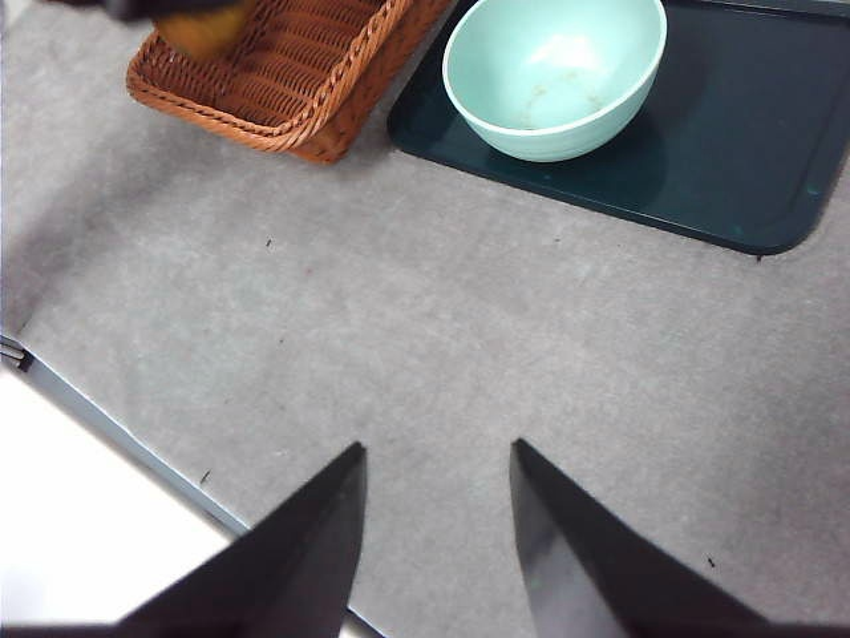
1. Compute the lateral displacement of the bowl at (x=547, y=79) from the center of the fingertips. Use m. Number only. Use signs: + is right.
+0.071
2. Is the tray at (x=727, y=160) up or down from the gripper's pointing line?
up
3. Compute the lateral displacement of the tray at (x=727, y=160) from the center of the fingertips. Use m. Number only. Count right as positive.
+0.159
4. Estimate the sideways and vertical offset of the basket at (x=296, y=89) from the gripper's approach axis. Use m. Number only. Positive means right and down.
(-0.106, -0.068)
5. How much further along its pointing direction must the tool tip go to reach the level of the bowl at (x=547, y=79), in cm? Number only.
30.9
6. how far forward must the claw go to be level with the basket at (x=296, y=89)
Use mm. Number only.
386
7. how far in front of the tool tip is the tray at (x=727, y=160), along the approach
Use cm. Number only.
23.4
